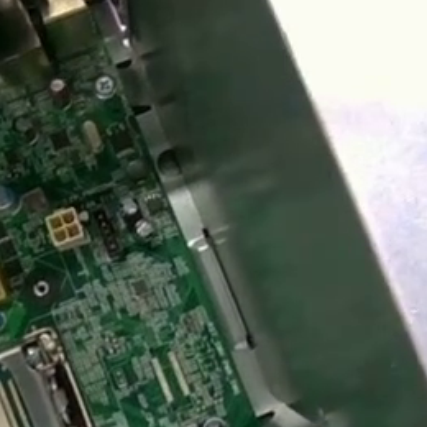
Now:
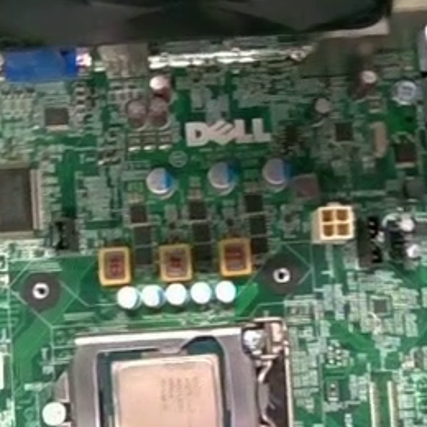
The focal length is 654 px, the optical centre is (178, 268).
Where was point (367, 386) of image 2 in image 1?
[150, 364]
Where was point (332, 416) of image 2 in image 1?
[127, 401]
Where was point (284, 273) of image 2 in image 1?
[43, 285]
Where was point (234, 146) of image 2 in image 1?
out of view
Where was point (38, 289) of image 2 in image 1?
out of view
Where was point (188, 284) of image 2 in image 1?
out of view
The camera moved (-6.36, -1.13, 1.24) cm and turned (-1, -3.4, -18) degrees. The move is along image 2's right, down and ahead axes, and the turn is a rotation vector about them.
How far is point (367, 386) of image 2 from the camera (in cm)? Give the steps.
Same point in image 1: (150, 364)
Lens distortion: small
With the camera's turn undone = (150, 364) rotated by (1, 3.4, 18) degrees = (162, 345)
Disparity in x = 162 − 367 = -205 px
Pixels from centre = 162 − 178 = -16 px
Depth = (focal length × move right − pixels from centre × move ahead) / disparity = (654 × (-6.36) − (-16) × 1.24) / (-205) = (-4159.44 − (-19.84)) / (-205) = -4139.6 / (-205) = 20.2 cm
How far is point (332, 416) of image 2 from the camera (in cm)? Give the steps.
Same point in image 1: (127, 401)
Lens distortion: small
With the camera's turn undone = (127, 401) rotated by (1, 3.4, 18) degrees = (129, 373)
Disparity in x = 129 − 332 = -203 px
Pixels from centre = 129 − 178 = -49 px
Depth = (focal length × move right − pixels from centre × move ahead) / disparity = (654 × (-6.36) − (-49) × 1.24) / (-203) = (-4159.44 − (-60.76)) / (-203) = -4098.68 / (-203) = 20.2 cm
